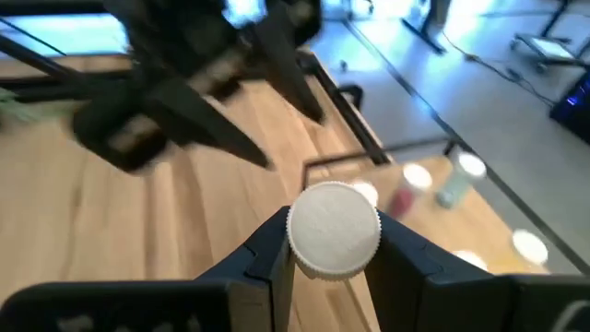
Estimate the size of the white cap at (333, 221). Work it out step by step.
Real span ≈ 2.7 cm
Edge pixels: (333, 182), (333, 279)
Span in the image = 279 - 182 = 97 px
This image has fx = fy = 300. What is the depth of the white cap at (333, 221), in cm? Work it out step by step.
Depth = focal length * real span / span in the image = 300 * 2.7 / 97 = 8.4 cm
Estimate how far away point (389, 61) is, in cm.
266.8
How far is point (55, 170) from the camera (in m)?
0.489
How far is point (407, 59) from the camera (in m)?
2.736
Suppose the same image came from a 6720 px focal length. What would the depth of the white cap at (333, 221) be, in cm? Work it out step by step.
Depth = focal length * real span / span in the image = 6720 * 2.7 / 97 = 187.1 cm
